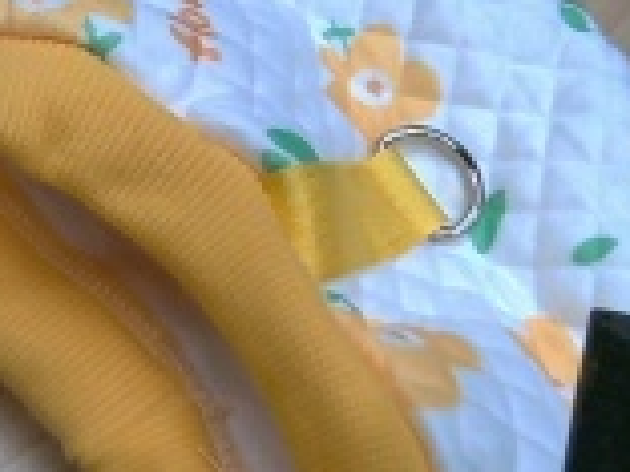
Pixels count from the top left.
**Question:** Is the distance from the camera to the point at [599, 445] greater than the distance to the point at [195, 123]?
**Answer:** No.

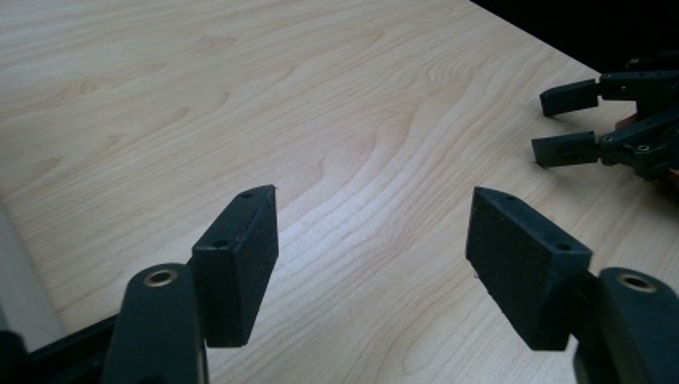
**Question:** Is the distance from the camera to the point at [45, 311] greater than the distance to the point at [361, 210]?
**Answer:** No.

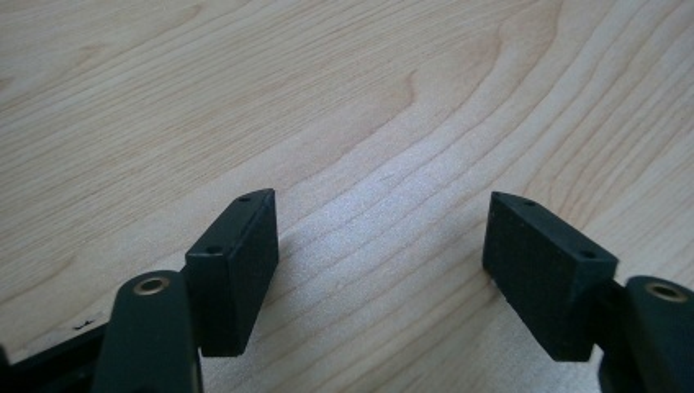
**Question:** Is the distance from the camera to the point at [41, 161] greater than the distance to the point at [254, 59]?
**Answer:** No.

